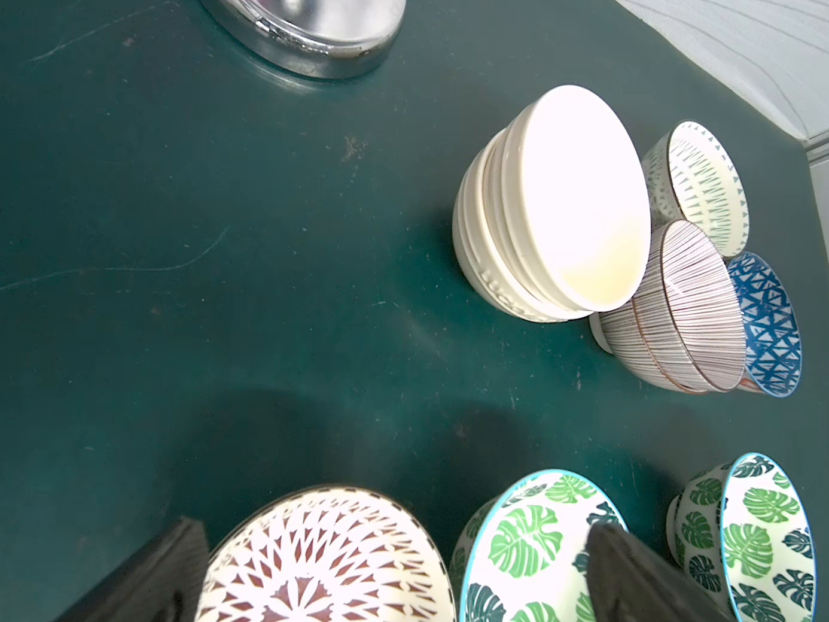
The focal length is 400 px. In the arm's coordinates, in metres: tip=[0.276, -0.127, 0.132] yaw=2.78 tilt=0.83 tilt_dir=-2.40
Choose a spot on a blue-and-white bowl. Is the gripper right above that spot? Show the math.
Blue-and-white bowl: at (770, 377)
Spot straight below the gripper: (315, 501)
Error right in the picture ≈ 0.389 m
Error up in the picture ≈ 0.063 m
Picture right, in the arm's axes = (cos(yaw), sin(yaw)) = (cos(2.78), sin(2.78)) = (-0.935, 0.354)
Picture up, in the arm's axes = (-sin(yaw), cos(yaw)) = (-0.354, -0.935)
Move = error right × picture right + error up × picture up = 0.389 × (-0.935, 0.354) + 0.063 × (-0.354, -0.935) = (-0.386, 0.079) m
Target = tip + move = (0.276, -0.127) + (-0.386, 0.079) = (-0.110, -0.048) m
Length of the move = √((-0.386)² + 0.079²) = 0.394 m
Lined up (within 0.02 m)? 0.394 ≥ 0.02, so no
